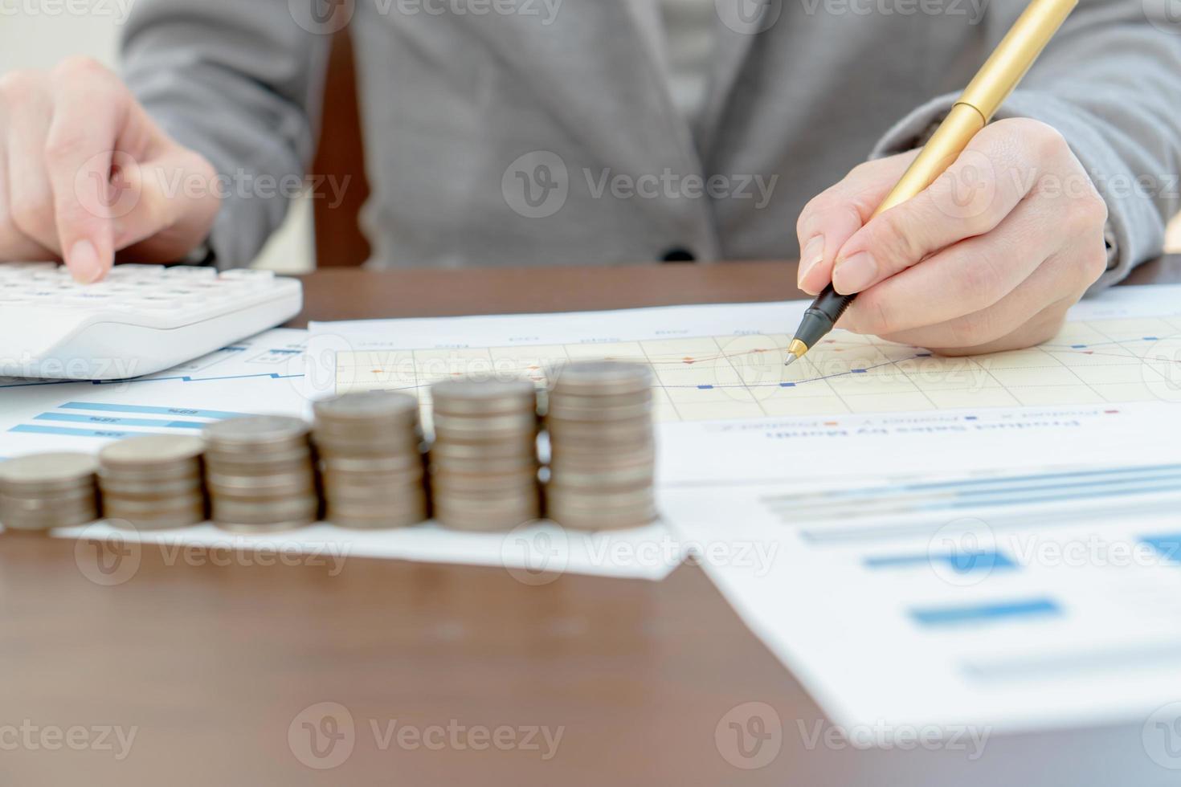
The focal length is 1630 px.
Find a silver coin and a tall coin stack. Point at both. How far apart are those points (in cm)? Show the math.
Silver coin: at (600, 412), depth ≈ 36.0 cm
Tall coin stack: at (601, 446), depth ≈ 36.3 cm
Offset across the image ≈ 0.8 cm
Depth offset = 36.3 - 36.0 = 0.3 cm
Total distance = √(offset across the image² + depth offset²) = √(0.8² + 0.3²) = 0.9 cm
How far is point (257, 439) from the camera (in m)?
0.369
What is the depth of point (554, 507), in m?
0.368
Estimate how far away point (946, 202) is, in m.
0.474
